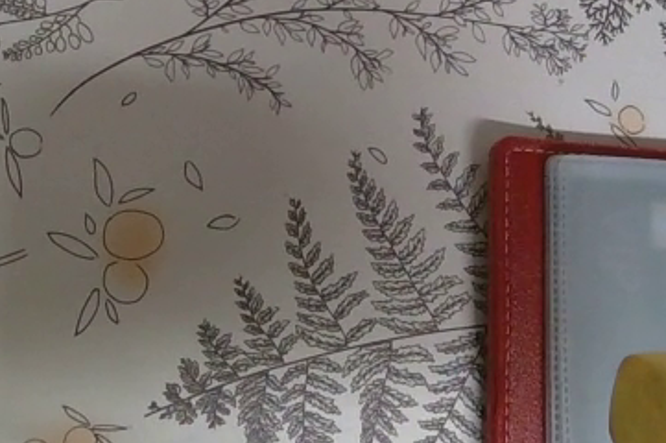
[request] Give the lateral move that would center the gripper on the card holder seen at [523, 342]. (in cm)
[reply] 4.9 cm right
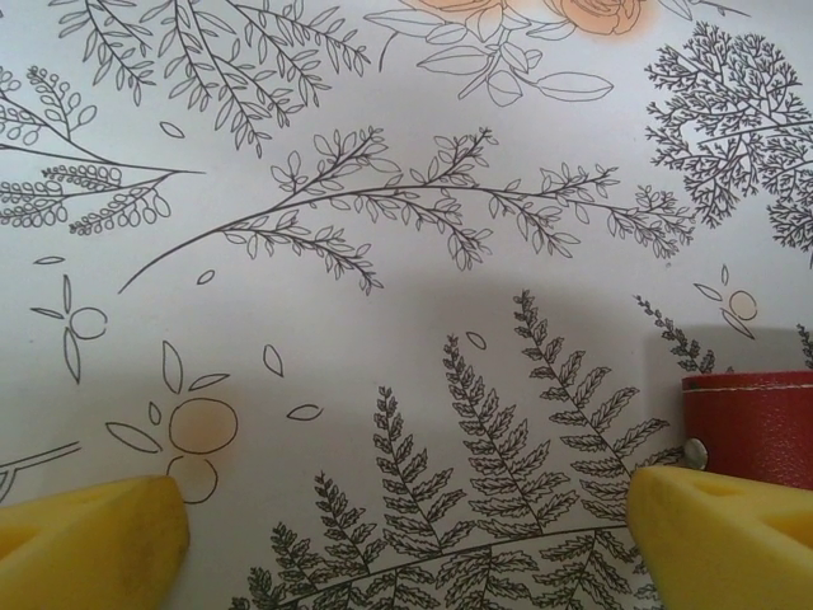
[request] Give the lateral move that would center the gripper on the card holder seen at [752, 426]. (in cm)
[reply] 6.3 cm right
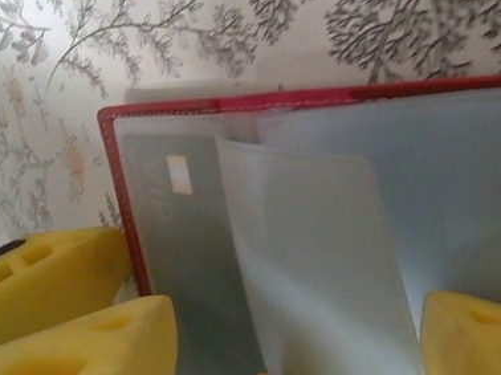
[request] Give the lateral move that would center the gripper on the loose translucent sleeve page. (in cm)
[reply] 0.4 cm right
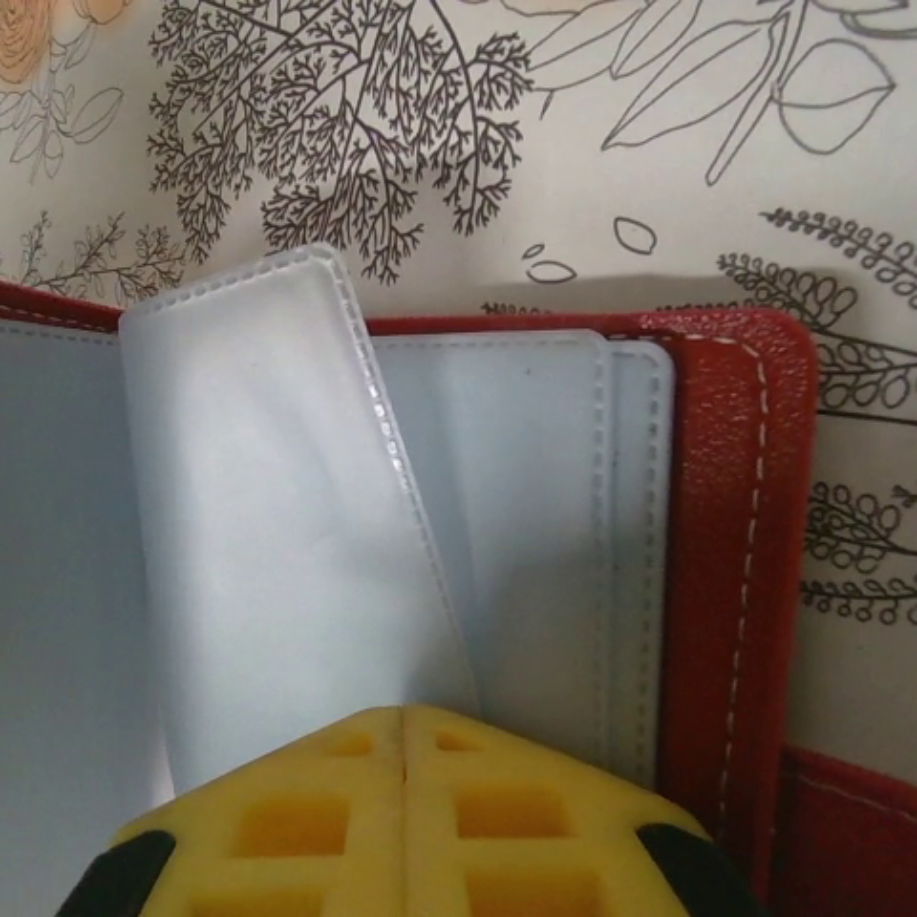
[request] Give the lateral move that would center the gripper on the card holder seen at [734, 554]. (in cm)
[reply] 3.0 cm right
